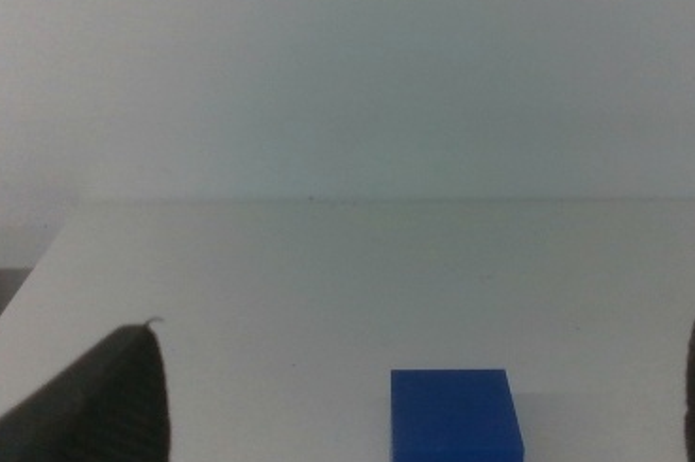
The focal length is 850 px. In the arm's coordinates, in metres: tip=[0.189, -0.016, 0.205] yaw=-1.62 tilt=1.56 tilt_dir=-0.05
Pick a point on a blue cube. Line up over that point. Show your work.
Blue cube: pixel (456, 430)
Going straight down, the gripper lands: below the image
Offset right in the image ≈ 0.024 m
Offset up in the image ≈ 0.169 m
Image right, in the arm's axes = (cos(yaw), sin(yaw)) = (cos(-1.62), sin(-1.62)) = (-0.049, -0.999)
Image up, in the arm's axes = (-sin(yaw), cos(yaw)) = (0.999, -0.049)
Move = offset right × image right + offset up × image up = 0.024 × (-0.049, -0.999) + 0.169 × (0.999, -0.049) = (0.168, -0.032) m
Goal = tip + move = (0.189, -0.016) + (0.168, -0.032) = (0.357, -0.048) m
Distance to move = √(0.168² + (-0.032)²) = 0.171 m
Already lined up (within 0.02 m)? 0.171 ≥ 0.02, so no
